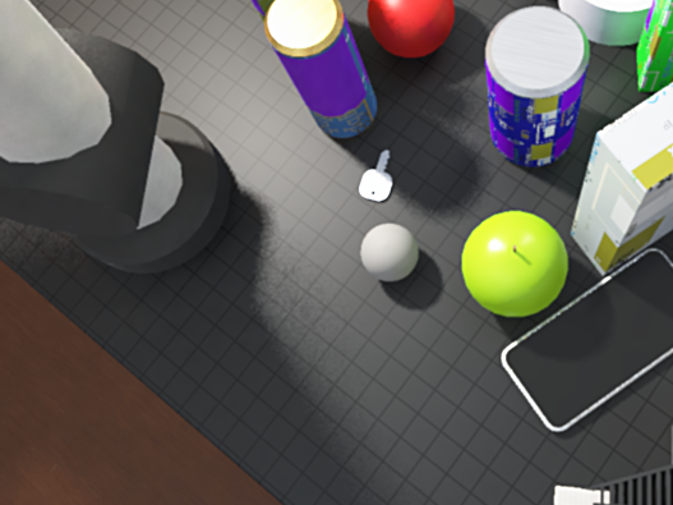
Question: Would you say the can at <535, 83> or the ball at <390, 252> is farther from the camera?
Answer: ball

Question: what depth is the surface at <124, 97> at
Measure in inches. Just the number.
Answer: 19.1

Question: For this image, determine the depth of the surface at <141, 177>. Measure in inches. Just the number.
Answer: 19.8

Question: Quick check: how far is the surface at <277, 32> from the can at <535, 83>, in inches? Just the number.
Answer: 6.7

